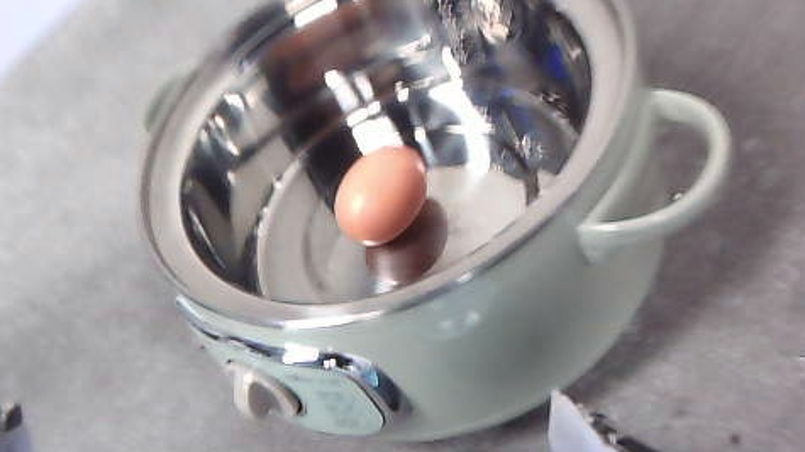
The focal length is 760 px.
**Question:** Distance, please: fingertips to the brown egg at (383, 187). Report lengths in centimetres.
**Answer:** approx. 26.6 centimeters

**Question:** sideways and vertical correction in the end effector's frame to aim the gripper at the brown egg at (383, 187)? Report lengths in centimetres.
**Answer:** right: 4.4 centimeters, down: 2.4 centimeters

